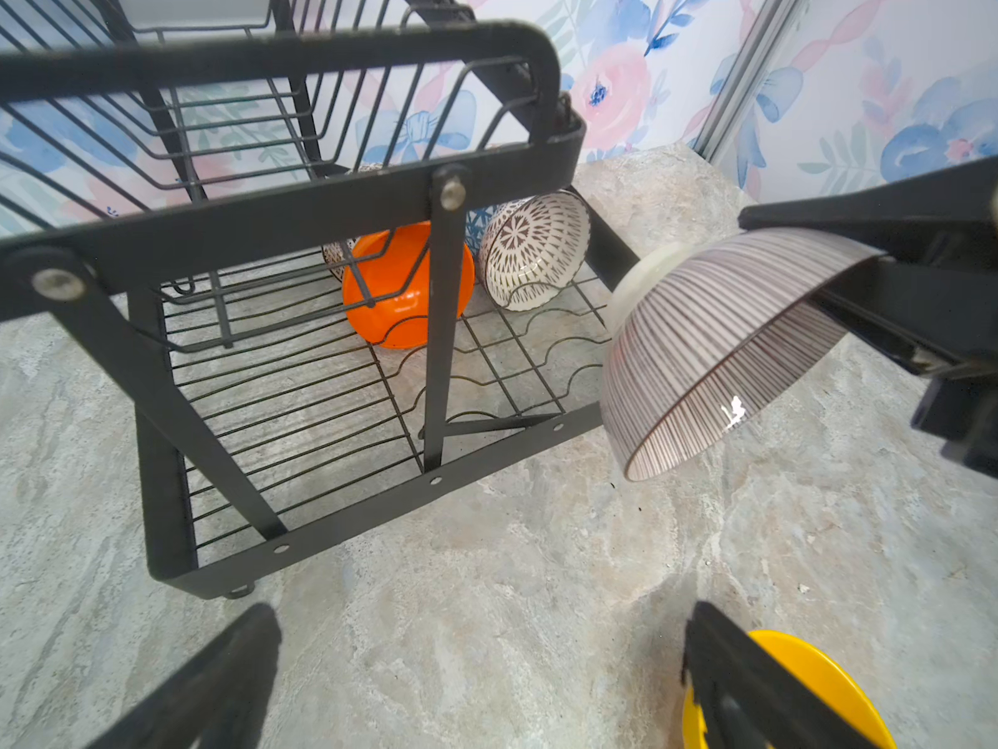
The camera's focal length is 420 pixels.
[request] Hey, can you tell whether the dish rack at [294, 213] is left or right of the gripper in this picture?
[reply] left
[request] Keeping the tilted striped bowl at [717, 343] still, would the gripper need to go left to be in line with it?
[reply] no
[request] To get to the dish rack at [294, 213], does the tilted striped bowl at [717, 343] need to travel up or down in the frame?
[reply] up
